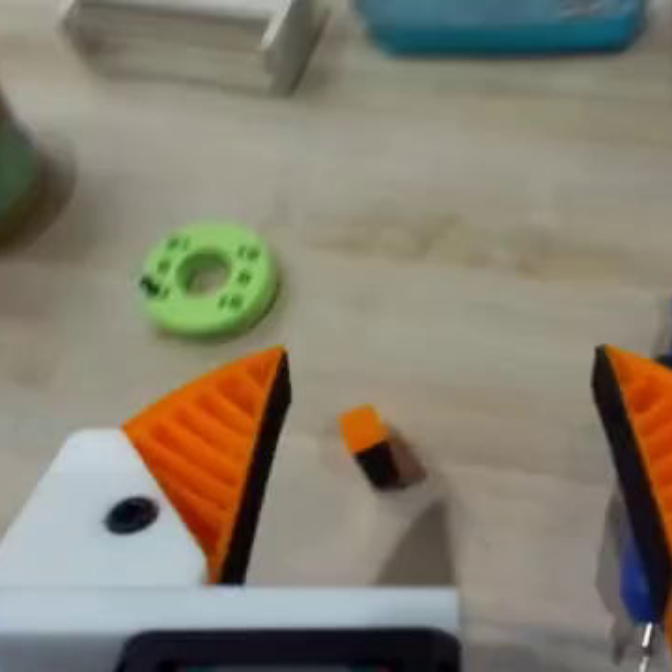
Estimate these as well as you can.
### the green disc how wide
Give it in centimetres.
9.0 cm.

